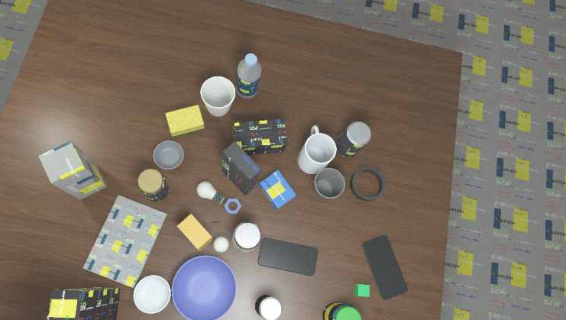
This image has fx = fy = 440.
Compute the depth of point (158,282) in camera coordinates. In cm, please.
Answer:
approximately 108.5cm
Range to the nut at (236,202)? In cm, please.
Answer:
approximately 114.8cm
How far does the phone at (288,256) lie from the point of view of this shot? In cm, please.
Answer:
approximately 114.2cm
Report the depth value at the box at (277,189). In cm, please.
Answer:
approximately 116.5cm
